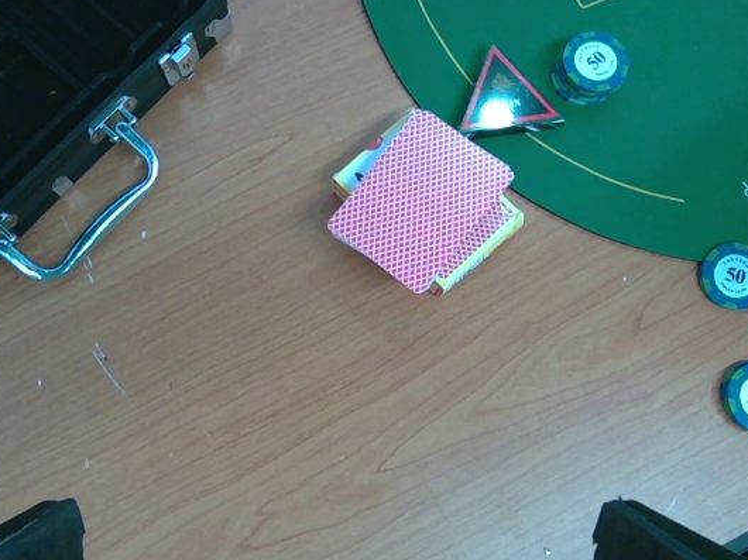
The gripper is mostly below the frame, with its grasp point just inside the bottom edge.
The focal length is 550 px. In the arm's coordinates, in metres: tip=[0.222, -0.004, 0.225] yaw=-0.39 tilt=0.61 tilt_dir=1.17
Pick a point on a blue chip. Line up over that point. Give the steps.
Blue chip: at (733, 277)
Where the gripper would land: (335, 469)
Error right in the picture ≈ 0.234 m
Error up in the picture ≈ 0.110 m
Picture right, in the arm's axes = (cos(yaw), sin(yaw)) = (cos(-0.39), sin(-0.39)) = (0.925, -0.380)
Picture up, in the arm's axes = (-sin(yaw), cos(yaw)) = (0.380, 0.925)
Move = error right · picture right + error up · picture up = 0.234 · (0.925, -0.380) + 0.110 · (0.380, 0.925) = (0.258, 0.013) m
Target = tip + move = (0.222, -0.004) + (0.258, 0.013) = (0.480, 0.009) m
Length of the move = √(0.258² + 0.013²) = 0.258 m
Lined up before the move (within 0.02 m)? 0.258 ≥ 0.02, so no
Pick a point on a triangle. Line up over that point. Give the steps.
Triangle: at (507, 102)
Where the gripper would land: (335, 469)
Error right in the picture ≈ 0.103 m
Error up in the picture ≈ 0.217 m
Picture right, in the arm's axes = (cos(yaw), sin(yaw)) = (cos(-0.39), sin(-0.39)) = (0.925, -0.380)
Picture up, in the arm's axes = (-sin(yaw), cos(yaw)) = (0.380, 0.925)
Move = error right · picture right + error up · picture up = 0.103 · (0.925, -0.380) + 0.217 · (0.380, 0.925) = (0.178, 0.162) m
Target = tip + move = (0.222, -0.004) + (0.178, 0.162) = (0.400, 0.158) m
Length of the move = √(0.178² + 0.162²) = 0.241 m
Lined up before the move (within 0.02 m)? 0.241 ≥ 0.02, so no
